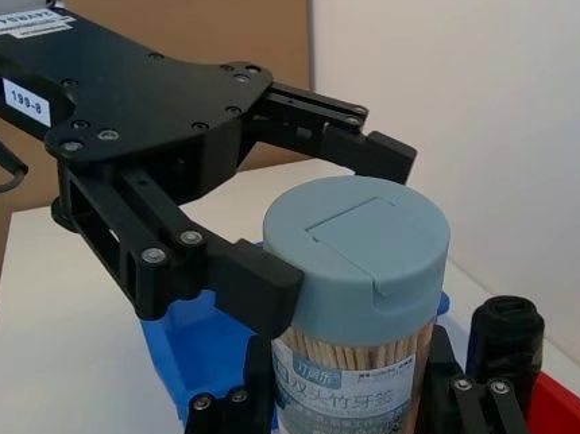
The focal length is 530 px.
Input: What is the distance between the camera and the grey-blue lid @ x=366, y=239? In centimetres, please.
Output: 12.7 cm
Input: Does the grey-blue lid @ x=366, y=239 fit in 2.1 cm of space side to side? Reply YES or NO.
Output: NO
